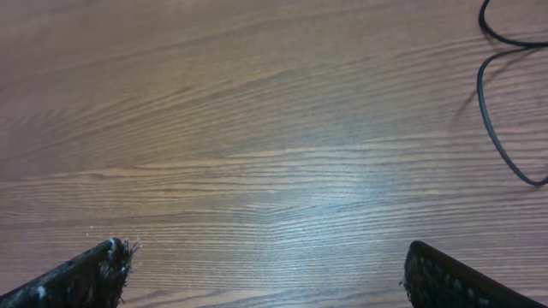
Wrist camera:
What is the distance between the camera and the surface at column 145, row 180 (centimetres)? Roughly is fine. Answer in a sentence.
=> The surface at column 145, row 180 appears at a camera distance of 39 centimetres.
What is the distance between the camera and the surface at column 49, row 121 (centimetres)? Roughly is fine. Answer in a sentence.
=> The surface at column 49, row 121 appears at a camera distance of 47 centimetres.
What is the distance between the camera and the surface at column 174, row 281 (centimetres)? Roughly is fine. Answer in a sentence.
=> The surface at column 174, row 281 appears at a camera distance of 33 centimetres.
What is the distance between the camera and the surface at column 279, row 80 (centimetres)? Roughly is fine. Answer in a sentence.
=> The surface at column 279, row 80 appears at a camera distance of 39 centimetres.
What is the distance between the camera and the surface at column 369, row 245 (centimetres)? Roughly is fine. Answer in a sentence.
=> The surface at column 369, row 245 appears at a camera distance of 29 centimetres.
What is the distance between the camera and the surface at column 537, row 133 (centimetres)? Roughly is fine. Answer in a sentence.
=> The surface at column 537, row 133 appears at a camera distance of 29 centimetres.
